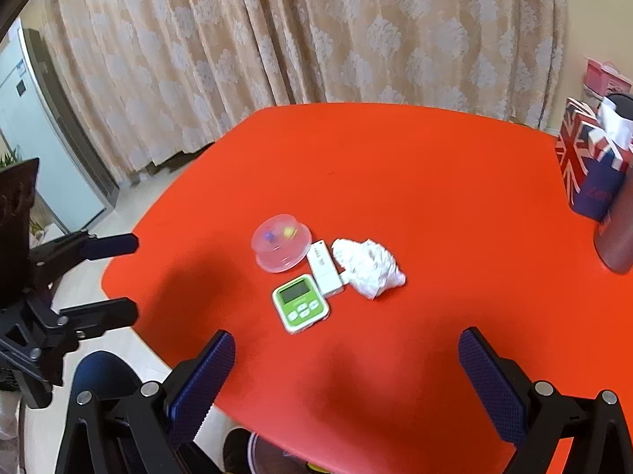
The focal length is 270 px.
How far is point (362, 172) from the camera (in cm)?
33.4
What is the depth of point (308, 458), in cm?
15.4
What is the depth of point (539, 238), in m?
0.231
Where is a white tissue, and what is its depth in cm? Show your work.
Position in the image: (370, 267)
Endpoints: (357, 242), (381, 293)
Size in the image = sqrt((381 - 357)**2 + (293 - 242)**2) = 56 px
Real size ~ 4.6 cm
Depth = focal length * real size / size in the image = 270 * 4.6 / 56 = 22.2 cm
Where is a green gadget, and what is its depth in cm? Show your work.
Position in the image: (299, 301)
Endpoints: (279, 314), (320, 293)
Size in the image = sqrt((320 - 279)**2 + (314 - 293)**2) = 46 px
Real size ~ 4.0 cm
Depth = focal length * real size / size in the image = 270 * 4.0 / 46 = 23.5 cm
